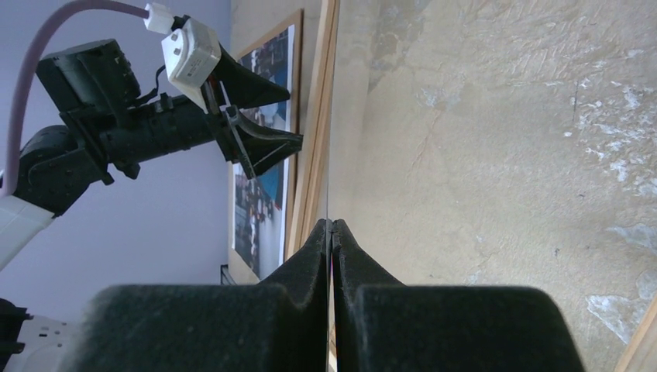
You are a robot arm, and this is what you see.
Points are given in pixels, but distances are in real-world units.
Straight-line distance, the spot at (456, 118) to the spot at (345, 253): 16.3 cm.
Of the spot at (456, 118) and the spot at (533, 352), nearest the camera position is the spot at (533, 352).
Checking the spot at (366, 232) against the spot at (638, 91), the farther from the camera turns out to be the spot at (366, 232).
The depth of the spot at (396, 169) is 28.1 cm.
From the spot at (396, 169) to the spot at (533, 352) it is 25.5 cm.
